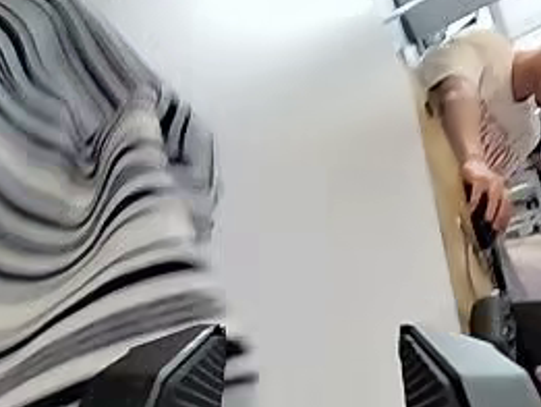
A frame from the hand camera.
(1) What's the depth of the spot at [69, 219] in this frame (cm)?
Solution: 18.3 cm
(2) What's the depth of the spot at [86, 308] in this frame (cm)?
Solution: 17.1 cm
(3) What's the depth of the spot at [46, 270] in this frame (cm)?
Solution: 17.0 cm
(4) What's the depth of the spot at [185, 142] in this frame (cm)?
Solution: 26.2 cm
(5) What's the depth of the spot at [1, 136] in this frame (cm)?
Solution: 17.3 cm
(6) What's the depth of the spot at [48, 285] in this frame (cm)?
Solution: 16.8 cm
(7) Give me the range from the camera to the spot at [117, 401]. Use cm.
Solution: 7.2 cm
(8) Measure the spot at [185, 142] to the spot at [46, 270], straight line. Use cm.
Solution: 10.4 cm
